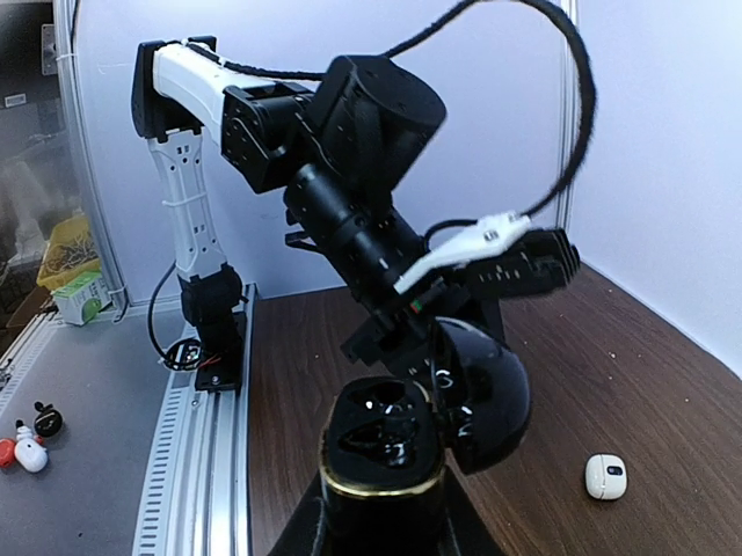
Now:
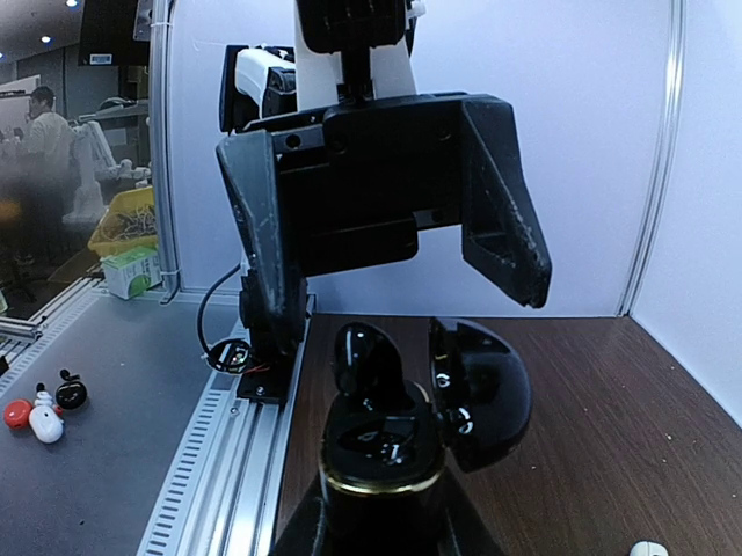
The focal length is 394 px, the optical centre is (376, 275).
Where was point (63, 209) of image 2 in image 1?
[7, 254]
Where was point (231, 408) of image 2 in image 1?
[192, 401]
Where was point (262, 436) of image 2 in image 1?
[224, 420]
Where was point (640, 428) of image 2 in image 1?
[582, 351]
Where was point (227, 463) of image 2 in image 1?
[197, 451]
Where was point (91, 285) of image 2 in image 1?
[47, 320]
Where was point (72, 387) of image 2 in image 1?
[47, 416]
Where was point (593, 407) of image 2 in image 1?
[532, 339]
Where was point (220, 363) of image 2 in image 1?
[177, 363]
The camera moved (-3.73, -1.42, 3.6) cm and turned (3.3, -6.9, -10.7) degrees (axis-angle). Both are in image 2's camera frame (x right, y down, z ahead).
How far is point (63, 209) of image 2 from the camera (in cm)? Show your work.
In image 1: (7, 254)
Lens distortion: too large to triangulate
Depth by eye ≈ 105.5 cm
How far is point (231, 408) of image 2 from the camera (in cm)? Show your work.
In image 1: (192, 401)
Lens distortion: too large to triangulate
Depth by eye ≈ 46.0 cm
